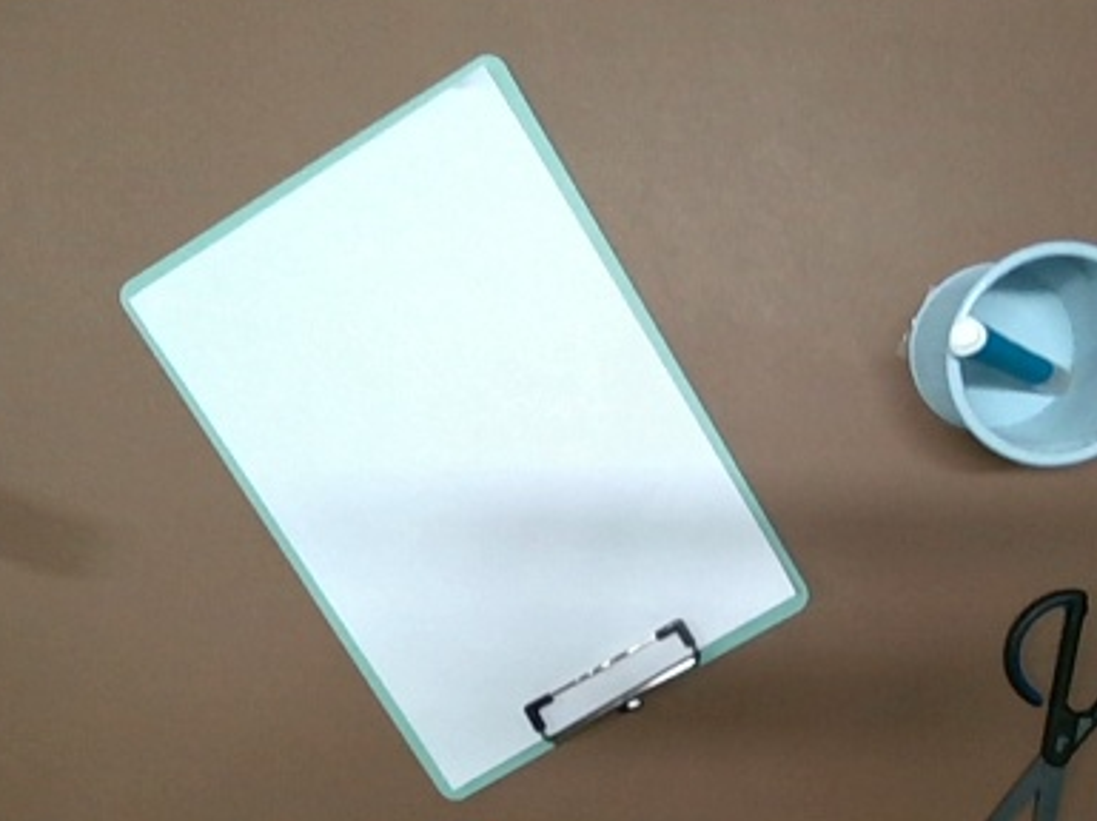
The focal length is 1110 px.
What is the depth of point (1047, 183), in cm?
52.7
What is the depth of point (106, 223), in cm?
53.7
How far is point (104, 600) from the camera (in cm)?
57.1
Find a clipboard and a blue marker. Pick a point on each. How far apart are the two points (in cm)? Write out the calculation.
Clipboard: pixel (414, 349), depth: about 54.4 cm
Blue marker: pixel (978, 343), depth: about 42.6 cm
Gap in the image plane: about 24.9 cm
Depth gap = 54.4 - 42.6 = 11.8 cm
Total distance = sqrt(gap in the image plane^2 + depth gap^2) = sqrt(24.9^2 + 11.8^2) = 27.6 cm
